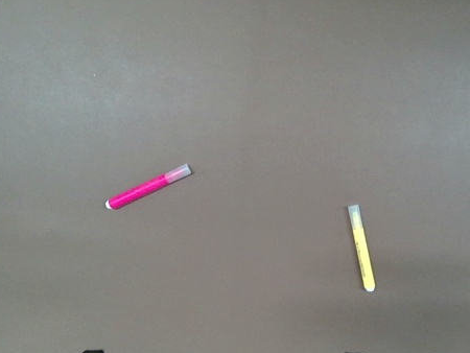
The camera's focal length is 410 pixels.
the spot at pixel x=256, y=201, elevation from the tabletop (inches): 0.0
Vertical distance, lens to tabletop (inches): 23.2
